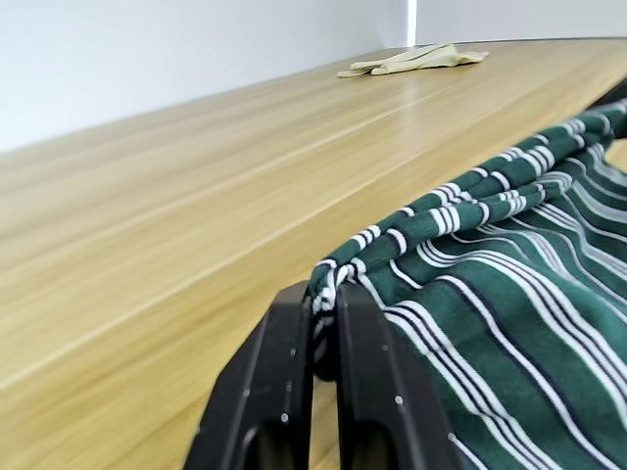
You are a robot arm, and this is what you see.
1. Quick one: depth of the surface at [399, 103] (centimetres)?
41.9 cm
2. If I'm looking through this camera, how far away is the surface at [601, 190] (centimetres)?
14.8 cm
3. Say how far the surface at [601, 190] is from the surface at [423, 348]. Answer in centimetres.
13.6 cm
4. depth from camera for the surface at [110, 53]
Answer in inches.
19.6 in
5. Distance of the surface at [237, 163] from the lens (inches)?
12.6 in
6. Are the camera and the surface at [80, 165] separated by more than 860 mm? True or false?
false
